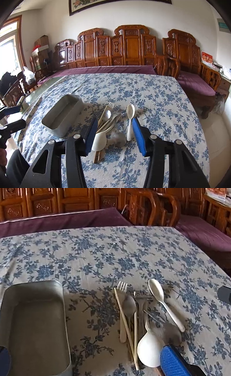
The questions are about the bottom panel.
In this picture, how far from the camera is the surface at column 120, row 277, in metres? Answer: 0.487 metres.
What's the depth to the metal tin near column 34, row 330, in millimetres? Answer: 323 millimetres.
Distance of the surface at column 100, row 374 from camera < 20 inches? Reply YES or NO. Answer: YES.
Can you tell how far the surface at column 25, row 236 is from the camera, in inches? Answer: 25.7 inches.
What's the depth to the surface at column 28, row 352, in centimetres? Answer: 28.5 centimetres.
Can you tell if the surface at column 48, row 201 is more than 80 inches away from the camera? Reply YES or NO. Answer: NO.
